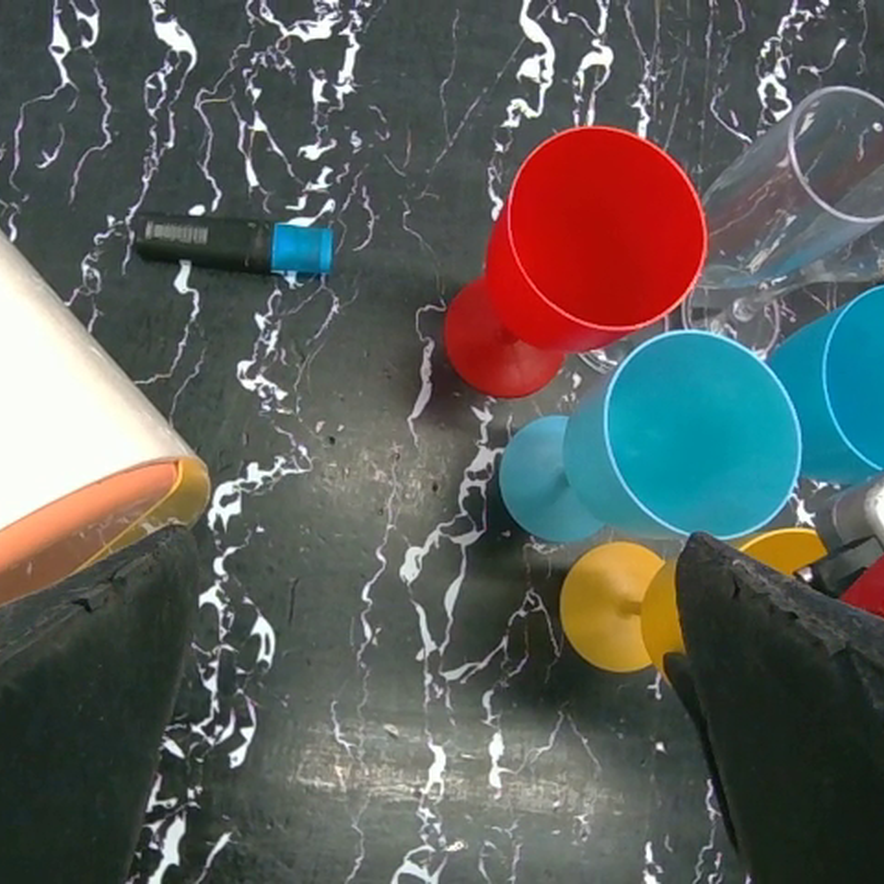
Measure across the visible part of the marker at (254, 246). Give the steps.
Actual span: about 10.7 cm
Endpoints: (132, 234), (330, 254)
Span in the image = sqrt((330 - 132)^2 + (254 - 234)^2) = 199 px
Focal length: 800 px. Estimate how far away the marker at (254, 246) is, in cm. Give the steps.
Distance from the camera = focal length * actual span / span in the image = 800 * 10.7 / 199 = 43.0 cm
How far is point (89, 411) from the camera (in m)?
0.23
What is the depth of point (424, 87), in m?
0.49
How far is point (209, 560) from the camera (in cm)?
42.3
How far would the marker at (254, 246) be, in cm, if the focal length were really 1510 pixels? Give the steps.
Distance from the camera = focal length * actual span / span in the image = 1510 * 10.7 / 199 = 81.2 cm
